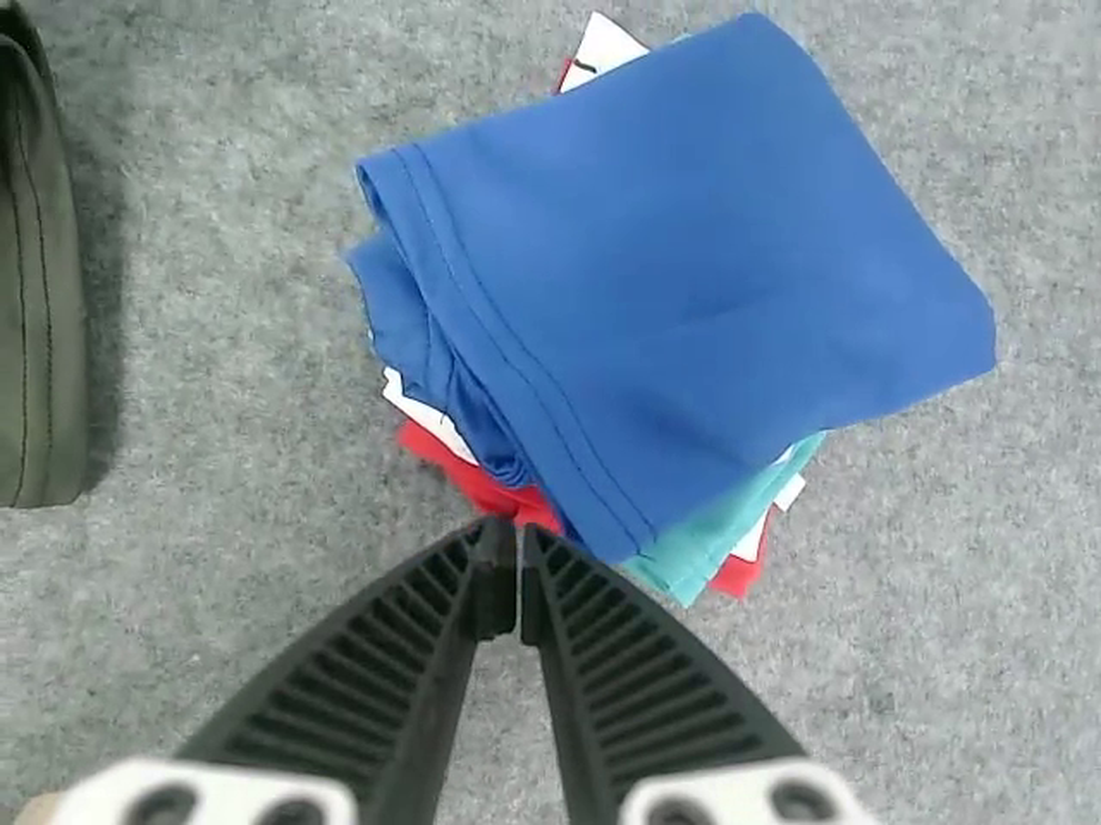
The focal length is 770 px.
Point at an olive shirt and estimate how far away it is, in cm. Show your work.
Position in the image: (35, 275)
Edges: (44, 54), (44, 506)
Apparent span = 506 − 54 = 452 px
Actual span ≈ 15.0 cm
Distance from the camera = focal length × actual span / apparent span = 770 × 15.0 / 452 = 25.6 cm
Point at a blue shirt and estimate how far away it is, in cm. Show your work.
Position in the image: (688, 275)
Edges: (420, 398), (878, 160)
Apparent span = √((878 − 420)² + (398 − 160)²) = 516 px
Actual span ≈ 16.8 cm
Distance from the camera = focal length × actual span / apparent span = 770 × 16.8 / 516 = 25.1 cm
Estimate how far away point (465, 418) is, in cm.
23.1
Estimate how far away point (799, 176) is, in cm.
25.3
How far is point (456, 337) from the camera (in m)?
0.22
